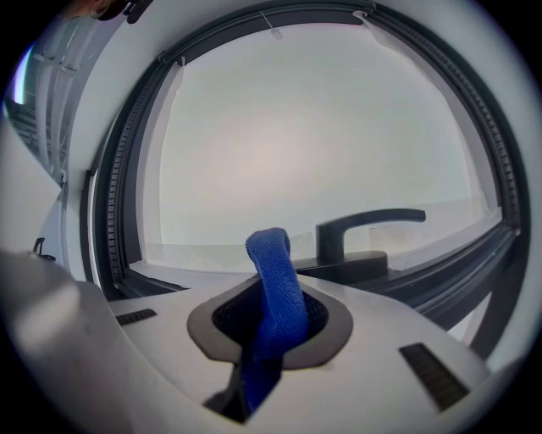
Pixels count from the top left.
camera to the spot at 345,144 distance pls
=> approximately 13.9 centimetres
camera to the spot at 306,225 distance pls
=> approximately 14.8 centimetres
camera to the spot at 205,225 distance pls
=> approximately 18.3 centimetres
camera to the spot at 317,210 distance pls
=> approximately 14.6 centimetres
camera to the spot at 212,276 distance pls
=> approximately 16.0 centimetres
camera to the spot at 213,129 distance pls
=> approximately 18.9 centimetres
